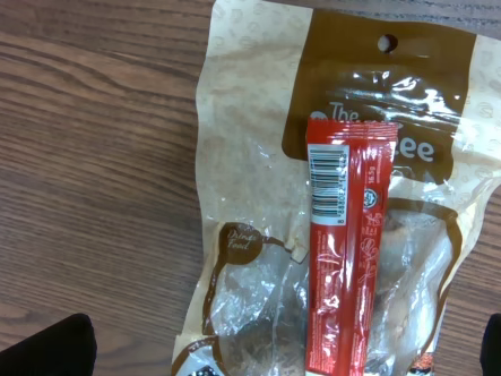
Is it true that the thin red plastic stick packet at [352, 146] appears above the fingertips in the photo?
Yes.
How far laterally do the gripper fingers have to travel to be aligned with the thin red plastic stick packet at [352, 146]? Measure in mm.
Estimate: 27 mm to the right.
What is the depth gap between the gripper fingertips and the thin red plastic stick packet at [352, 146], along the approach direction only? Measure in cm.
6.4 cm forward.
